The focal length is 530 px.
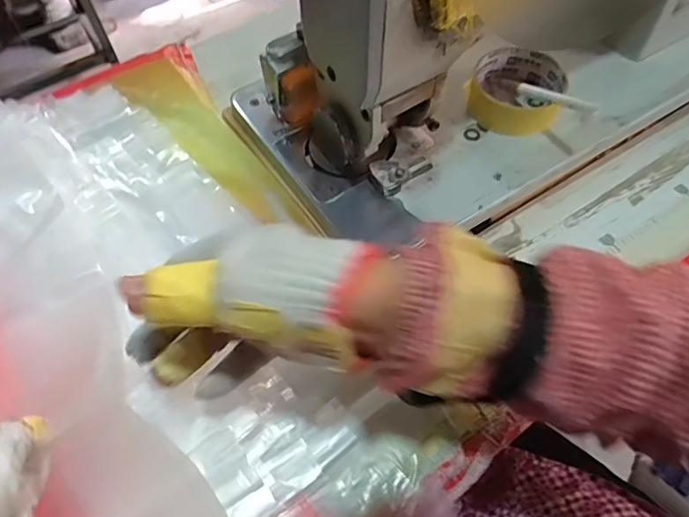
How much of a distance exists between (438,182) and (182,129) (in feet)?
0.812

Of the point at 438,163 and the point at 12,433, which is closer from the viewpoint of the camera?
the point at 12,433

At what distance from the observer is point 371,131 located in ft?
1.299

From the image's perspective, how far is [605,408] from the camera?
0.824 feet

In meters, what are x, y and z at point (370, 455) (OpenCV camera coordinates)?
(0.017, 0.130, 0.347)

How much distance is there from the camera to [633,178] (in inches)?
20.29

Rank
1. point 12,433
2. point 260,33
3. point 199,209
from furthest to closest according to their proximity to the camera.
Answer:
point 260,33 > point 199,209 > point 12,433

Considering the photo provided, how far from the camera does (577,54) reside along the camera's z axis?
0.561 metres

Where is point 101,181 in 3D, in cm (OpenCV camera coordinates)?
(-20.8, -6.6, 44.9)

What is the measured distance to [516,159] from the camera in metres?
0.450

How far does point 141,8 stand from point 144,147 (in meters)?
1.859

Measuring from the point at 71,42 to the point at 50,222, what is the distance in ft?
5.510

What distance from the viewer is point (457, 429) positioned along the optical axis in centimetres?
36.4

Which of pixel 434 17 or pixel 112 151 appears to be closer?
pixel 434 17

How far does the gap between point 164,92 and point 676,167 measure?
50.9cm

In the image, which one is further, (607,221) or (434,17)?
(607,221)

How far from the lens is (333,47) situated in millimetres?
355

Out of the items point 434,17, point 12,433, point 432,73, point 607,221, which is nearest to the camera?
point 12,433

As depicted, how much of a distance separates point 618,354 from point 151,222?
1.140 feet

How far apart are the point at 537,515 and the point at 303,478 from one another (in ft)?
0.863

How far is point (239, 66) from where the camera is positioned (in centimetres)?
58.7

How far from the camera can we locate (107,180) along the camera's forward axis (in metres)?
0.450

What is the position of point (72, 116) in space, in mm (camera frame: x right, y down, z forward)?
(-251, -131, 485)
